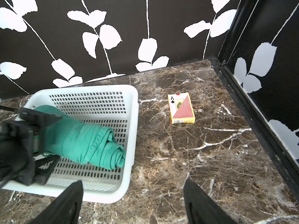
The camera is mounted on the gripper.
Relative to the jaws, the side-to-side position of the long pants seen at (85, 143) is 96 mm left.
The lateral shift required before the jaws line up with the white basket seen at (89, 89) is 126 mm left.
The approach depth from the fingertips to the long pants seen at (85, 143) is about 145 mm.
